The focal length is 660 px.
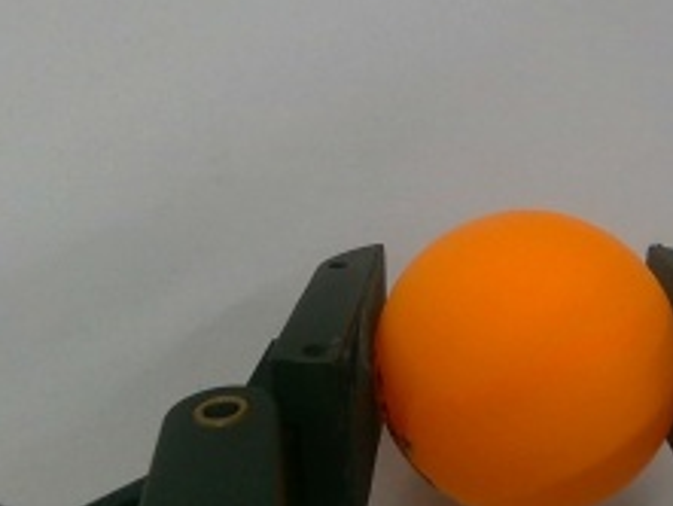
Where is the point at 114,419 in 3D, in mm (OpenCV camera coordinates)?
(-38, 29, 122)

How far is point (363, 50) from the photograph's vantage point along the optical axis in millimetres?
169

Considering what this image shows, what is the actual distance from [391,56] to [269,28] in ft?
0.106

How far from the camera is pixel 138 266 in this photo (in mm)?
139

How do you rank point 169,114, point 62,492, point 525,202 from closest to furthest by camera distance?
point 62,492 < point 525,202 < point 169,114

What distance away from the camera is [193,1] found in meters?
0.184

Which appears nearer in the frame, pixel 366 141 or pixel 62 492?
pixel 62 492

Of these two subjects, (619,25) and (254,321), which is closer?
(254,321)

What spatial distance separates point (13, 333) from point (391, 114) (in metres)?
0.089

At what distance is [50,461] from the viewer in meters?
0.118

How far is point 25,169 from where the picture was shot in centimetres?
15.6

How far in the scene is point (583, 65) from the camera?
16.1cm

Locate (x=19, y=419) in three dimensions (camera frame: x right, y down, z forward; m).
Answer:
(-0.054, 0.029, 0.124)

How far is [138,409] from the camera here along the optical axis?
0.400 feet

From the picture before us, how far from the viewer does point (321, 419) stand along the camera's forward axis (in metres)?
0.074

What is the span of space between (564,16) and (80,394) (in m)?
0.144

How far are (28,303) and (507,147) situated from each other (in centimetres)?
10.3

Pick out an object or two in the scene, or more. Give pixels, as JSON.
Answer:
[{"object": "orange ball", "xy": [531, 364]}]
